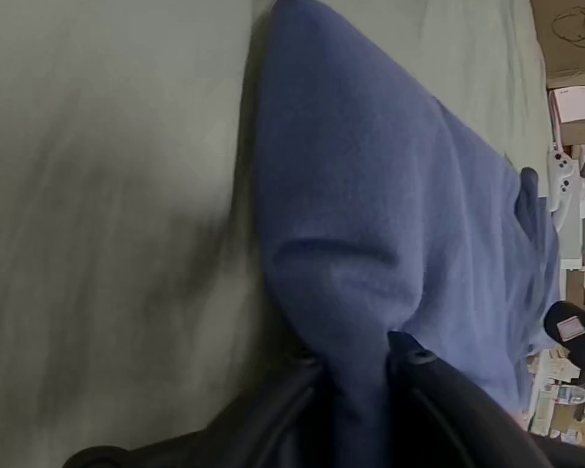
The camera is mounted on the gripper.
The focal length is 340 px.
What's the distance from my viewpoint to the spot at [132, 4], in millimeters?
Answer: 63 mm
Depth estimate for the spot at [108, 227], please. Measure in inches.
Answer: 2.6 in
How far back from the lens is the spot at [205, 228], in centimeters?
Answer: 8.4 cm
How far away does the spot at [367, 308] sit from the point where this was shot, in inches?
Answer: 3.5 in
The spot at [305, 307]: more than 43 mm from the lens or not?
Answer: Yes
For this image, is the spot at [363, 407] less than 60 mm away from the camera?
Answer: No
